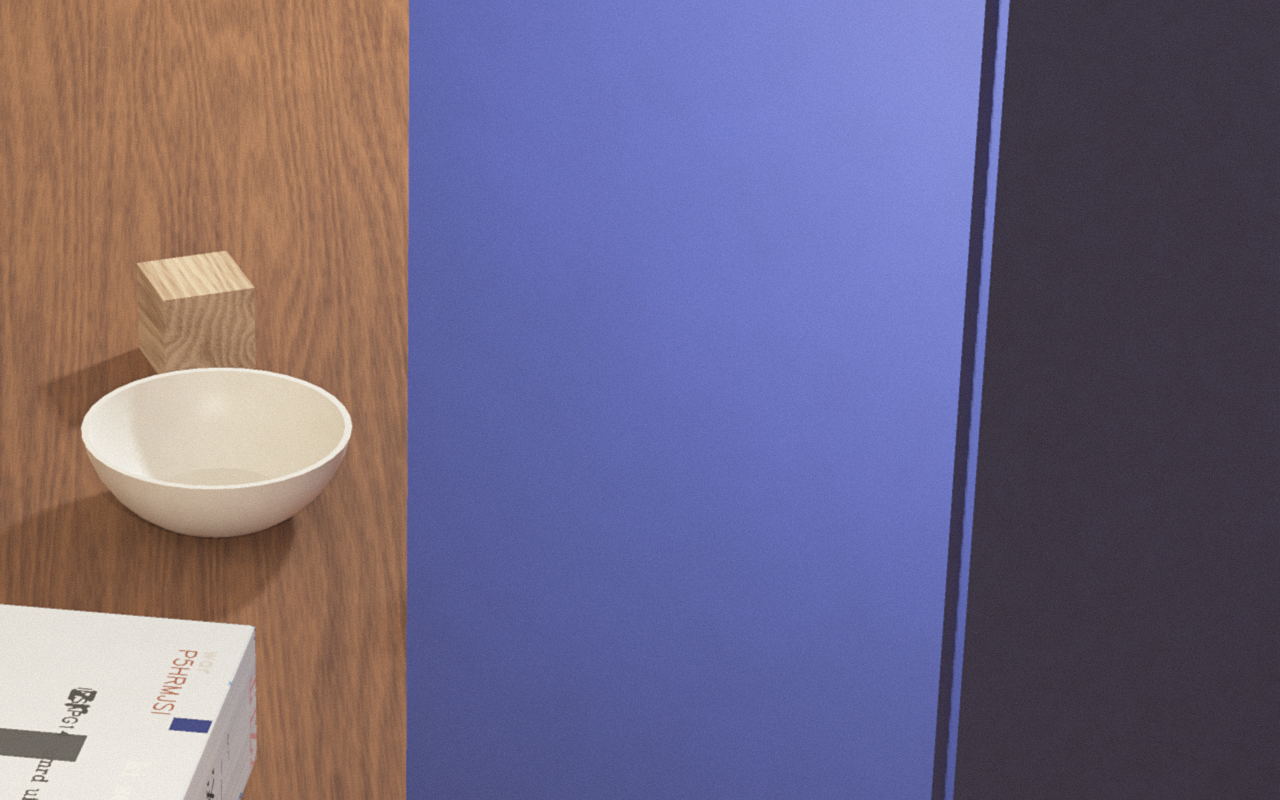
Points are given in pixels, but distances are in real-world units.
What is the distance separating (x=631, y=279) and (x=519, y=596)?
0.473 ft

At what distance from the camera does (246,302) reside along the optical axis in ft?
6.687

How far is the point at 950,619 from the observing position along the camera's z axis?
1.396 meters

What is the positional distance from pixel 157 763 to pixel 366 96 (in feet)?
2.695

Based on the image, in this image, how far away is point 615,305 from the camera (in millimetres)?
1431

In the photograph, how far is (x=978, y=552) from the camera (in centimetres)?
139.0

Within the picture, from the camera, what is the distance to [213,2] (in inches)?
98.25

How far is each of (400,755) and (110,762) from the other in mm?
166

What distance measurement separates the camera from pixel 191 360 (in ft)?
6.693

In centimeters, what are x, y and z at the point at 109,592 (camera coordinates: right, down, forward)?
(-23.1, 8.4, 185.7)

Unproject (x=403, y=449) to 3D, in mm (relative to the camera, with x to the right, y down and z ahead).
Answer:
(-110, 23, 1988)

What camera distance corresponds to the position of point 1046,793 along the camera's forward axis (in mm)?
1486

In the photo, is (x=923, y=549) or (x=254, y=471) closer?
(x=923, y=549)

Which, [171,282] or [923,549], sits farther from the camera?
[171,282]

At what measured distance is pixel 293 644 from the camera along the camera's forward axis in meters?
1.821

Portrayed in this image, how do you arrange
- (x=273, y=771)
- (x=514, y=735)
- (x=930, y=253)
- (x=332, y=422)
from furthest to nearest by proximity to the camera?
(x=332, y=422), (x=273, y=771), (x=514, y=735), (x=930, y=253)

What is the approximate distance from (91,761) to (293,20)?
0.933m
